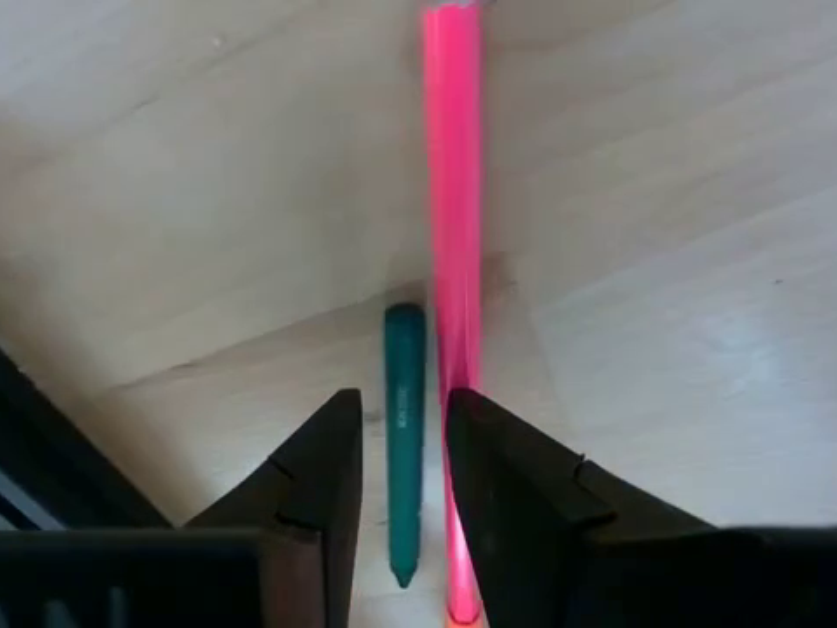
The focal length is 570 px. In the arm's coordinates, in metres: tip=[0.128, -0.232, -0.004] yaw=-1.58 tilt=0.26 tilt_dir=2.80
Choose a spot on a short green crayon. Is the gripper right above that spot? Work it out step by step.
Short green crayon: pixel (405, 438)
Where the gripper would land: (401, 396)
Error right in the picture ≈ 0.001 m
Error up in the picture ≈ -0.011 m
Picture right, in the arm's axes = (cos(yaw), sin(yaw)) = (cos(-1.58), sin(-1.58)) = (-0.009, -1.000)
Picture up, in the arm's axes = (-sin(yaw), cos(yaw)) = (1.000, -0.009)
Move = error right × picture right + error up × picture up = 0.001 × (-0.009, -1.000) + (-0.011) × (1.000, -0.009) = (-0.011, -0.001) m
Goal = tip + move = (0.128, -0.232) + (-0.011, -0.001) = (0.117, -0.233) m
Length of the move = √((-0.011)² + (-0.001)²) = 0.011 m
Lined up (within 0.02 m)? 0.011 < 0.02, so yes
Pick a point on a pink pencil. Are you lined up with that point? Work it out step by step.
Pink pencil: pixel (449, 262)
Where the gripper would land: (401, 396)
Error right in the picture ≈ 0.007 m
Error up in the picture ≈ 0.030 m
Picture right, in the arm's axes = (cos(yaw), sin(yaw)) = (cos(-1.58), sin(-1.58)) = (-0.009, -1.000)
Picture up, in the arm's axes = (-sin(yaw), cos(yaw)) = (1.000, -0.009)
Move = error right × picture right + error up × picture up = 0.007 × (-0.009, -1.000) + 0.030 × (1.000, -0.009) = (0.030, -0.007) m
Goal = tip + move = (0.128, -0.232) + (0.030, -0.007) = (0.158, -0.239) m
Length of the move = √(0.030² + (-0.007)²) = 0.031 m
Lined up (within 0.02 m)? 0.031 ≥ 0.02, so no
